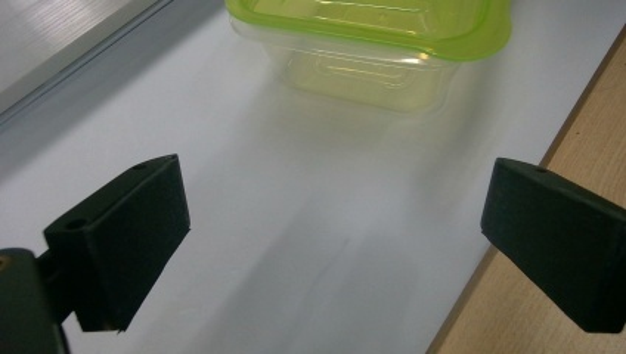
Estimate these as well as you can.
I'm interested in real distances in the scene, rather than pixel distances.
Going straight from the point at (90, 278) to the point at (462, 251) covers 12.0 centimeters.
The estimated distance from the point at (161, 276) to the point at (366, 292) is 8.5 centimeters.
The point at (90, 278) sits 6.4 centimeters from the camera.
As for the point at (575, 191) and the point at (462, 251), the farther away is the point at (462, 251).
